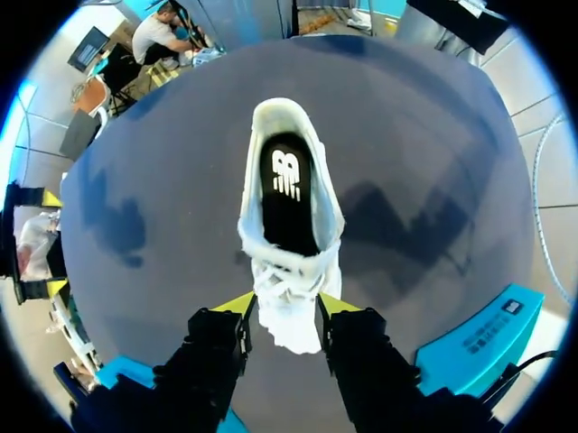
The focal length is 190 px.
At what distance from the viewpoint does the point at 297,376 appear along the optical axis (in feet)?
0.820

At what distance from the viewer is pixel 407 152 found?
237 millimetres

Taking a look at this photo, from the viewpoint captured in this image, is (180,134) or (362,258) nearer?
(362,258)

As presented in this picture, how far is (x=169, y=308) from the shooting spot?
27.0 centimetres

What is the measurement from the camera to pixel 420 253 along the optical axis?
0.772 feet

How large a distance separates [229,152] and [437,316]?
0.446 meters

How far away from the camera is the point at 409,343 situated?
233 millimetres

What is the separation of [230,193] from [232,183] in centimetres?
1.4

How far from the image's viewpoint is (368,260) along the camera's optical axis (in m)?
0.243

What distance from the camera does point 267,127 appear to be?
0.516 ft

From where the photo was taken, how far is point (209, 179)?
0.263 meters

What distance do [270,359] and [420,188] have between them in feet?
1.185

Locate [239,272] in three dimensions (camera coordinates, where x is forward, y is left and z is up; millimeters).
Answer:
(258, 68, -74)

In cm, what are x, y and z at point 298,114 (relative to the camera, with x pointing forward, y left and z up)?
(14.1, -0.9, 8.9)

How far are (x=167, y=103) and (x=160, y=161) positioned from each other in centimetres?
13.4

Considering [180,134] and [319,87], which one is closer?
[319,87]

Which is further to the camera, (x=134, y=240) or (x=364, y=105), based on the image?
(x=134, y=240)

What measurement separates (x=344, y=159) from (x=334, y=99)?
103 millimetres

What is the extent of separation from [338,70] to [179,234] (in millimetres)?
381

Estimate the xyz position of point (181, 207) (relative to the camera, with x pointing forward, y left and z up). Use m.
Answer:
(0.267, 0.166, 0.021)

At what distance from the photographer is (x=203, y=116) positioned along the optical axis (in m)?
0.266
